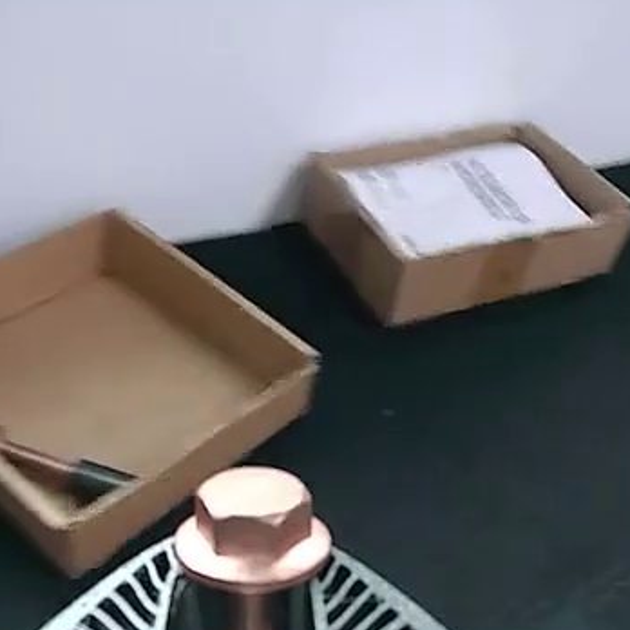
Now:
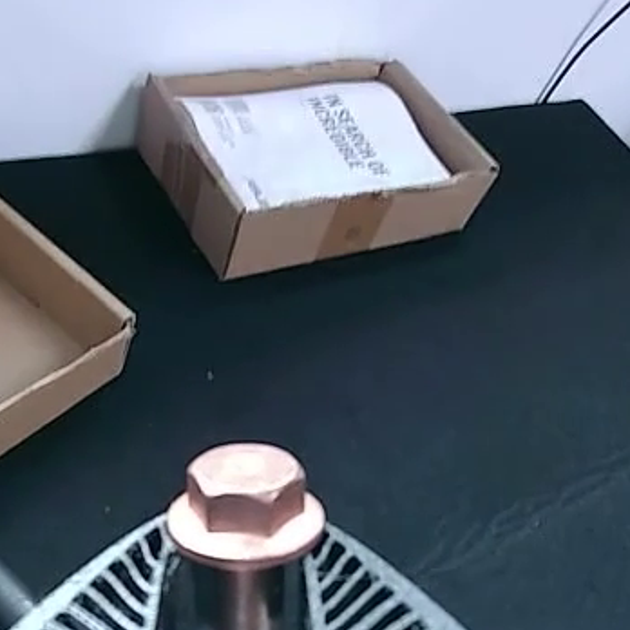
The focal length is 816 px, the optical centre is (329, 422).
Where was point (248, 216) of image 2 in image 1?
[409, 264]
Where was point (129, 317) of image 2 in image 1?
[315, 355]
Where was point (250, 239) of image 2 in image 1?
[411, 287]
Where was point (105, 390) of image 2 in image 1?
[296, 425]
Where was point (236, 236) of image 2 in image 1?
[398, 284]
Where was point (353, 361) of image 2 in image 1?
[516, 392]
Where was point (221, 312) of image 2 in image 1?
[388, 355]
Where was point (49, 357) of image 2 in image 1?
[244, 397]
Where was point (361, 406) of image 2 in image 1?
[527, 433]
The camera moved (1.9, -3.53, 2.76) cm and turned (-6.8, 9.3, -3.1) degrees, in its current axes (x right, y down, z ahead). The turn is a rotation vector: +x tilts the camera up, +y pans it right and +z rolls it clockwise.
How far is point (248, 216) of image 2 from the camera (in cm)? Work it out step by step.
Same point in image 1: (409, 264)
Lens distortion: small
Corrected for the turn = (409, 264) rotated by (6.8, -9.3, 3.1) degrees = (288, 162)
Disparity in y = 162 − 216 = -54 px
Pixels from centre = 162 − 422 = -260 px
Depth = (focal length × move down − pixels from centre × move ahead) ÷ disparity = (816 × (-3.53) − (-260) × 2.76) ÷ (-54) = (-2880.48 − (-717.6)) ÷ (-54) = -2162.88 ÷ (-54) = 40.1 cm
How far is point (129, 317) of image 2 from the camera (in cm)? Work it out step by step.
Same point in image 1: (315, 355)
Lens distortion: small
Corrected for the turn = (315, 355) rotated by (6.8, -9.3, 3.1) degrees = (186, 250)
Disparity in y = 250 − 317 = -67 px
Pixels from centre = 250 − 422 = -172 px
Depth = (focal length × move down − pixels from centre × move ahead) ÷ disparity = (816 × (-3.53) − (-172) × 2.76) ÷ (-67) = (-2880.48 − (-474.72)) ÷ (-67) = -2405.76 ÷ (-67) = 35.9 cm
